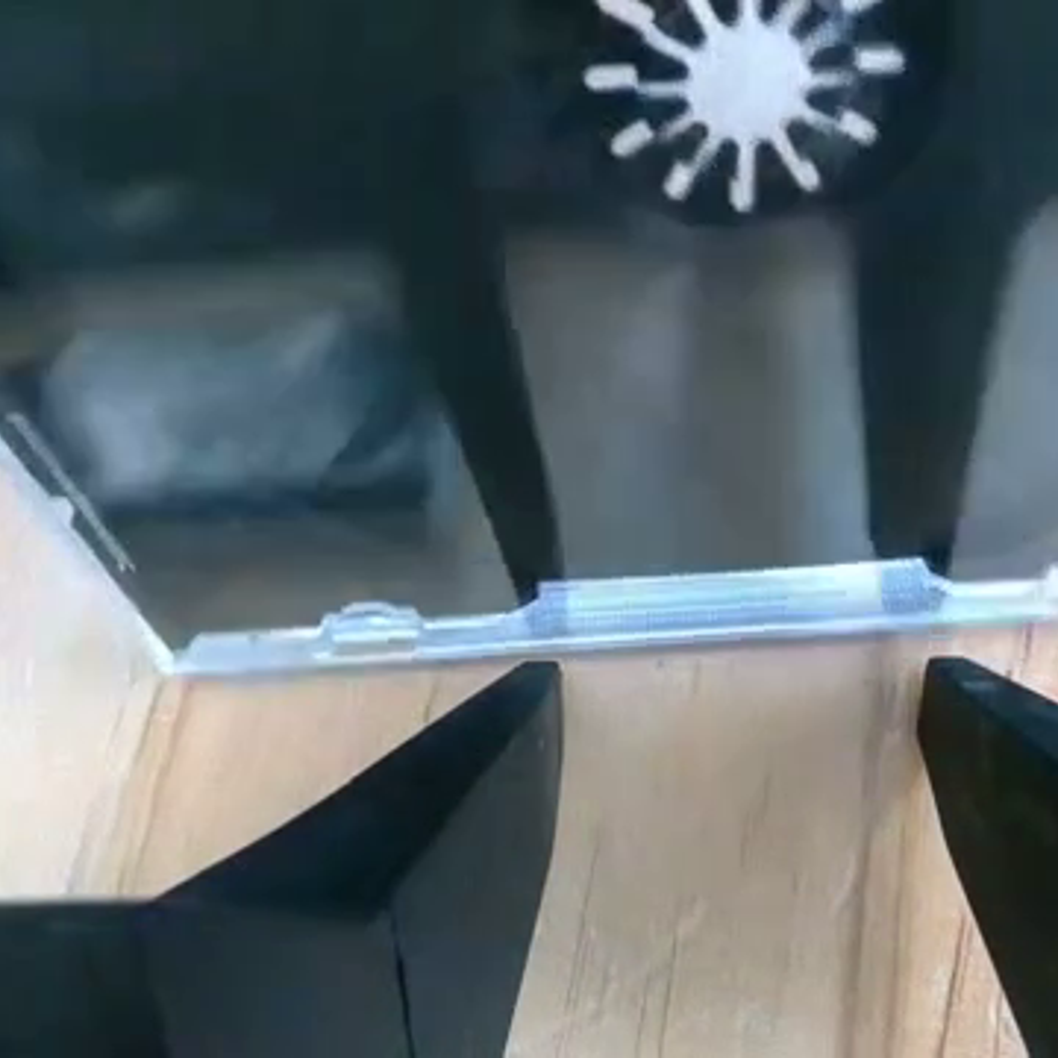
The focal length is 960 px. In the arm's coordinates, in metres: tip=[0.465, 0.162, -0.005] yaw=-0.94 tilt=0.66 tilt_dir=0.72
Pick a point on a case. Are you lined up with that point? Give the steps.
Case: pixel (512, 324)
Where the gripper would land, going straight down: (754, 698)
Error right in the image ~ -0.021 m
Error up in the image ~ 0.027 m
Image right, in the arm's axes = (cos(yaw), sin(yaw)) = (cos(-0.94), sin(-0.94)) = (0.590, -0.808)
Image up, in the arm's axes = (-sin(yaw), cos(yaw)) = (0.808, 0.590)
Move = error right * image right + error up * image up = -0.021 * (0.590, -0.808) + 0.027 * (0.808, 0.590) = (0.009, 0.033) m
Goal = tip + move = (0.465, 0.162) + (0.009, 0.033) = (0.474, 0.195) m
Length of the move = sqrt(0.009**2 + 0.033**2) = 0.034 m
Lined up (within 0.02 m)? 0.034 >= 0.02, so no
